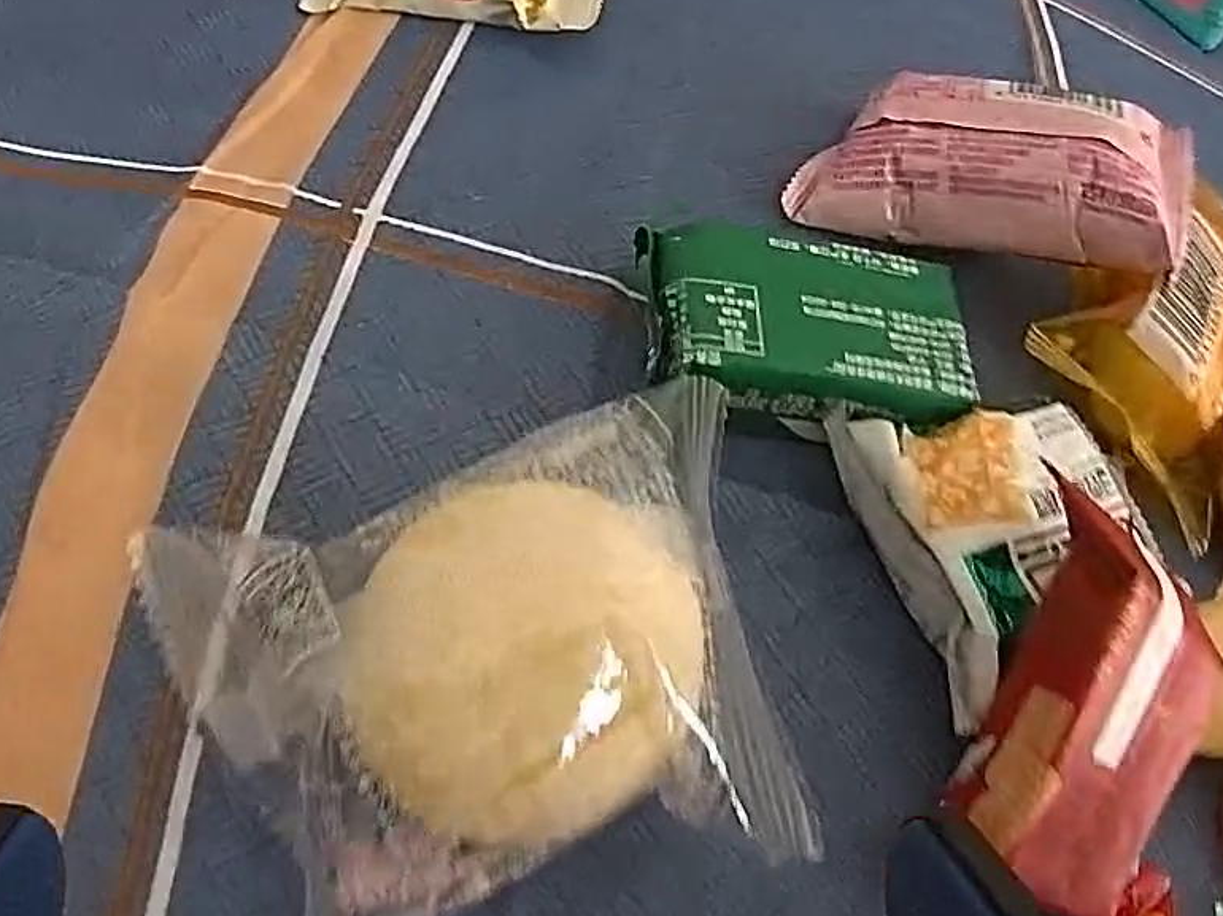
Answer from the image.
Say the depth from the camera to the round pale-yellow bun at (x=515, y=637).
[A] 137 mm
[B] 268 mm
A
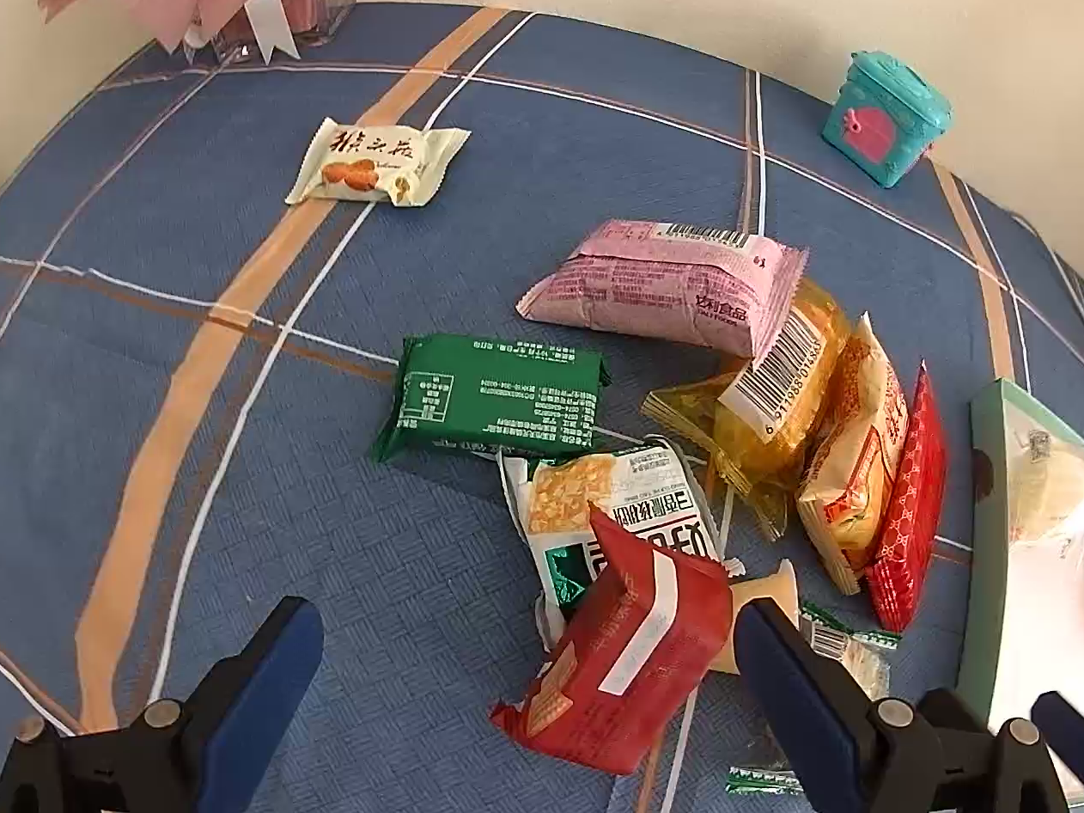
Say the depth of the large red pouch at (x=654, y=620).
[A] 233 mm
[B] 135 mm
B
